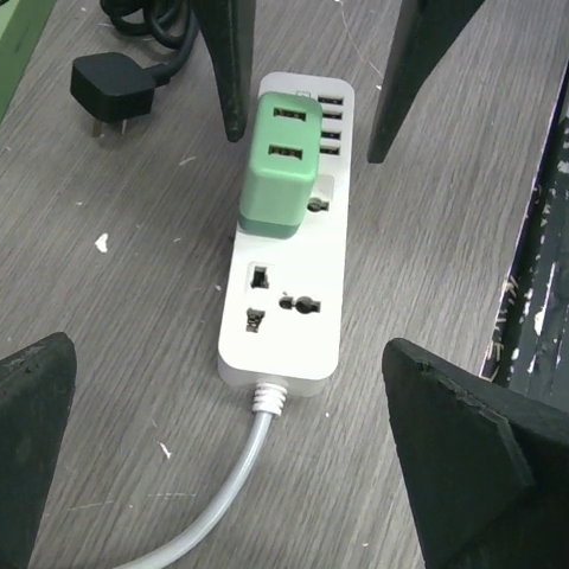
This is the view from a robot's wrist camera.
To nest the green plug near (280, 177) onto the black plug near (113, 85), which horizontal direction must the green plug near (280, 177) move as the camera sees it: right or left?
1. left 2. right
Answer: 1
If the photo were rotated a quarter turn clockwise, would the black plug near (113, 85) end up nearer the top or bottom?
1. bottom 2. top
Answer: 2
